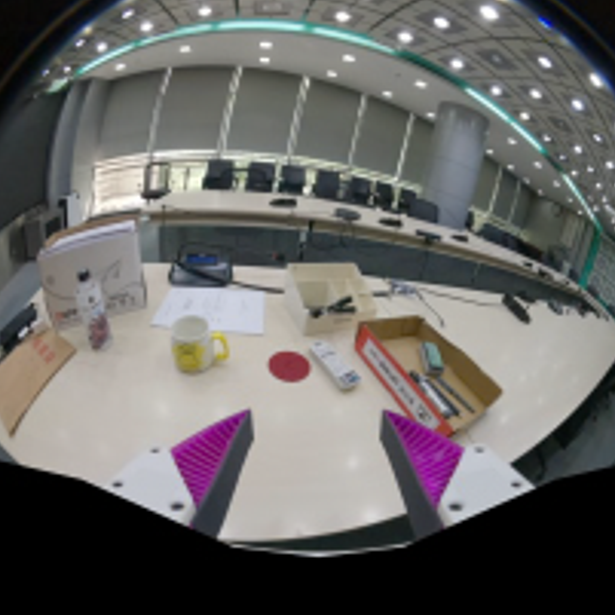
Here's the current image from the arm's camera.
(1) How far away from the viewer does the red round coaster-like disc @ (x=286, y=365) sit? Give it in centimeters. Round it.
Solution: 56 centimeters
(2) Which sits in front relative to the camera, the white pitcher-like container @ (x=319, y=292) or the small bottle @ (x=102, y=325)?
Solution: the small bottle
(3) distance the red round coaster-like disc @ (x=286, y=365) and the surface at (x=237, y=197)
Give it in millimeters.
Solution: 2113 millimeters
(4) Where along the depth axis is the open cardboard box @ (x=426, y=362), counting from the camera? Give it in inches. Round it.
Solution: 24 inches
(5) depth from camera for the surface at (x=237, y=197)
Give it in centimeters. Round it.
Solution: 224 centimeters
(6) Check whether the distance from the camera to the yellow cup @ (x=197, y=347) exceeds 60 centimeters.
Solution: nope
